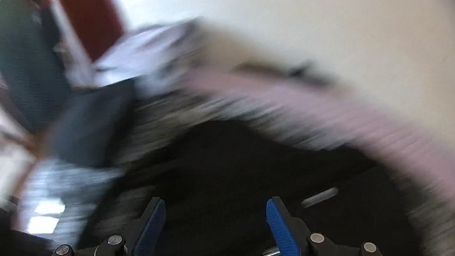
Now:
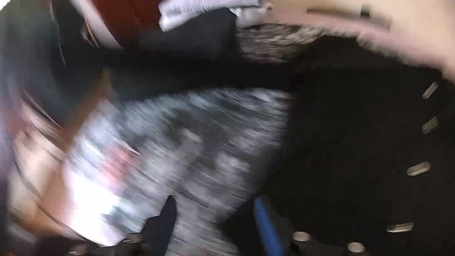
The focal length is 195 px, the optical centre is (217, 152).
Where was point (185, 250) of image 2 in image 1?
out of view
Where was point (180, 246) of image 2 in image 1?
out of view
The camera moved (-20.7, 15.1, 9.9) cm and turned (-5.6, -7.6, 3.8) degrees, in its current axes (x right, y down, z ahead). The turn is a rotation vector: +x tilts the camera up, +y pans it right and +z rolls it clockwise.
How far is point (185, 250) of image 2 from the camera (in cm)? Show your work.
Match in image 1: out of view, so can't triangulate
Depth ≈ 23.1 cm
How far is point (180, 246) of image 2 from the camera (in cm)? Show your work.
Match in image 1: out of view, so can't triangulate
Depth ≈ 23.6 cm
